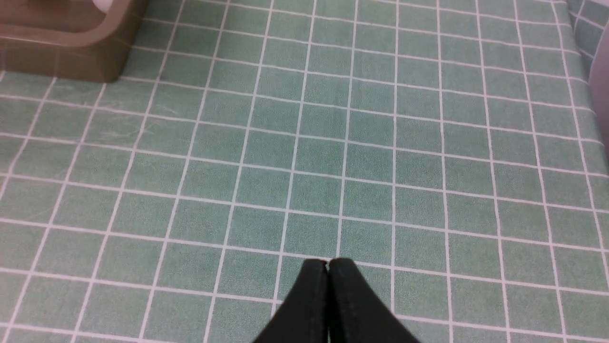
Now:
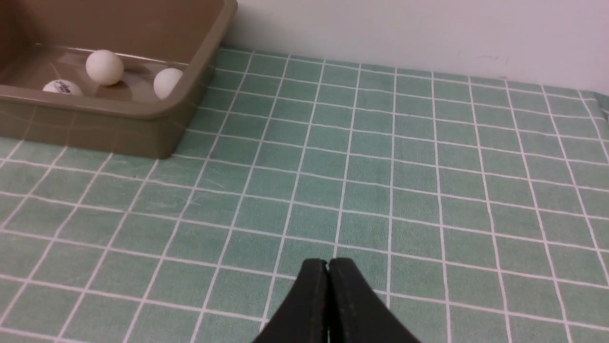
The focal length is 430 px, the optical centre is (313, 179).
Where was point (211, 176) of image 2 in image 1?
[163, 102]
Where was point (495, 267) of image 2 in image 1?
[440, 189]
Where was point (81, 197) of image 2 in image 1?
[30, 129]
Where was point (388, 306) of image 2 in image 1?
[339, 229]
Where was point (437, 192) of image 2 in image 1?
[393, 113]
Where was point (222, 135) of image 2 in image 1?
[171, 52]
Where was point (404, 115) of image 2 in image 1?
[365, 23]
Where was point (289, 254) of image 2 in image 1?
[246, 182]
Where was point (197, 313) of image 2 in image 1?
[160, 244]
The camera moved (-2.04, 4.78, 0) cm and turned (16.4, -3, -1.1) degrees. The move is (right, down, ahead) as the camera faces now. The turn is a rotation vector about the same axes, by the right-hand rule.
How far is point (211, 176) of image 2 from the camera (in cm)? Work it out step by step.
In image 1: (163, 102)
Lens distortion: small
Corrected for the turn = (163, 102) rotated by (-16.4, 3, 1.1) degrees = (190, 224)
Parallax in y = 224 - 176 = 48 px
Pixels from centre = 224 - 179 = 45 px
Depth = (focal length · move down - pixels from centre · move ahead) / parallax = (430 · 4.78 - 45 · 0) / 48 = (2055.4 - 0) / 48 = 2055.4 / 48 = 42.8 cm
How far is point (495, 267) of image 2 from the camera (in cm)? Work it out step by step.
In image 1: (440, 189)
Lens distortion: small
Corrected for the turn = (440, 189) rotated by (-16.4, 3, 1.1) degrees = (471, 321)
Parallax in y = 321 - 267 = 54 px
Pixels from centre = 321 - 179 = 142 px
Depth = (focal length · move down - pixels from centre · move ahead) / parallax = (430 · 4.78 - 142 · 0) / 54 = (2055.4 - 0) / 54 = 2055.4 / 54 = 38.1 cm
